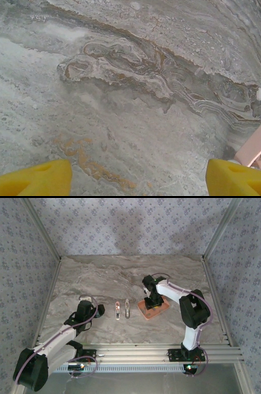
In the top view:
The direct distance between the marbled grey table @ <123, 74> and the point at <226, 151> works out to 4.9 inches.
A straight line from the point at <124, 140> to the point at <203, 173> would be 3.1 inches long.
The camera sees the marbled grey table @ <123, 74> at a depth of 7.1 inches.
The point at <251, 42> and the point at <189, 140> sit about 6.6 inches from each other.
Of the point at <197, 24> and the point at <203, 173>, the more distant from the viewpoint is the point at <197, 24>.
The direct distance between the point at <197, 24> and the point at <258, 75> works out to 3.8 inches.
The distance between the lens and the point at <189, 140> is 7.2 inches.
